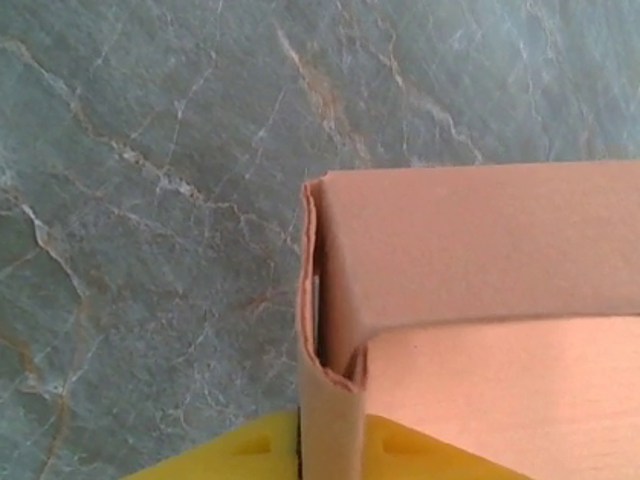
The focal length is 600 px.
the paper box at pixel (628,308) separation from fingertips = 2 inches
